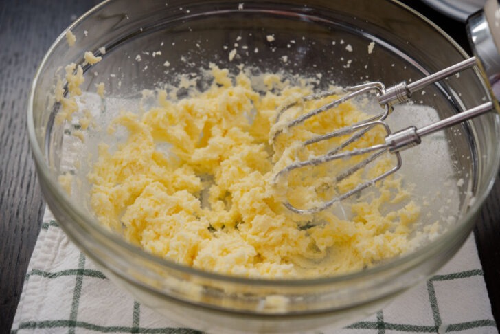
The beater shaft @ (x=417, y=85) is at a depth of 43.4 centimetres.
